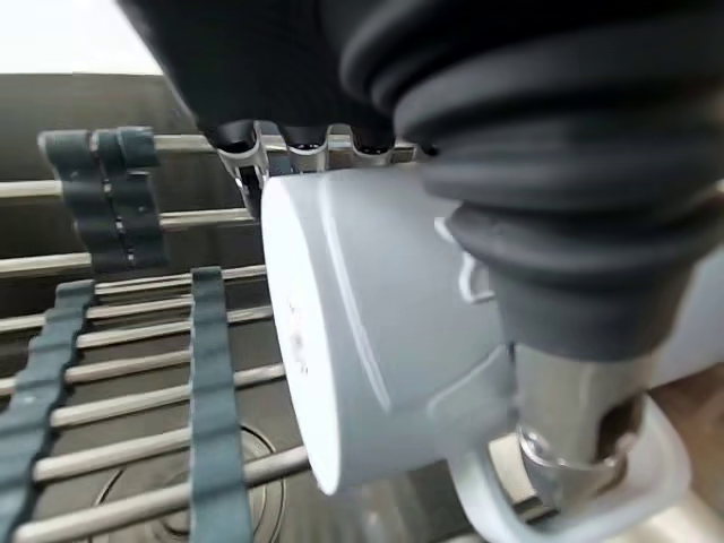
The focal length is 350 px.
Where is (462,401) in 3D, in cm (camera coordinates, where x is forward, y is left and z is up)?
(8.1, -2.1, -2.5)

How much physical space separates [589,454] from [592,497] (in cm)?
1.5

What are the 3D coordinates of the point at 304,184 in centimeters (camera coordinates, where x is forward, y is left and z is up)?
(8.9, 1.7, 2.7)

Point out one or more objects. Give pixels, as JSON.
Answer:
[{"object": "white mug", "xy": [373, 341]}]

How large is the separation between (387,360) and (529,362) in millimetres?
29

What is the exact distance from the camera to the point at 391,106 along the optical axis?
0.207 feet

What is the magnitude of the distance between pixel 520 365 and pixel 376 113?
0.065m

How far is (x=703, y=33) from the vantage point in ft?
0.126

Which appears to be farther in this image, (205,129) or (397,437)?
(205,129)

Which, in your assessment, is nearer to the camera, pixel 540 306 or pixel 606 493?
pixel 540 306

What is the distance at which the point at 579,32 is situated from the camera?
0.041 metres

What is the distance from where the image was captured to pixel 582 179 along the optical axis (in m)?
0.045

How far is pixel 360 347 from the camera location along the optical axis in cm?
7.6

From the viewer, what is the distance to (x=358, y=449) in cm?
7.9

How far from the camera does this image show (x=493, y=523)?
0.254 feet

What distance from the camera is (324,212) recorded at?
8.4 centimetres

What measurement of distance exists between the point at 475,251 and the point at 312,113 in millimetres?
51

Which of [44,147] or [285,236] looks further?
[44,147]
